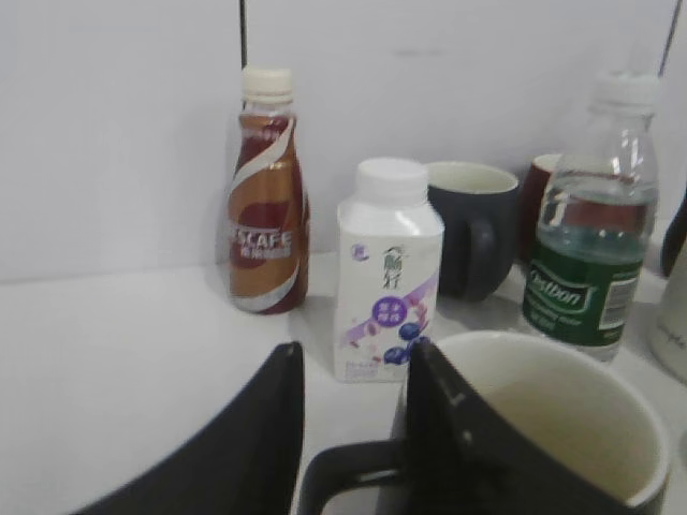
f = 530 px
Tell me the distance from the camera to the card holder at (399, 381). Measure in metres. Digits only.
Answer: Not in view.
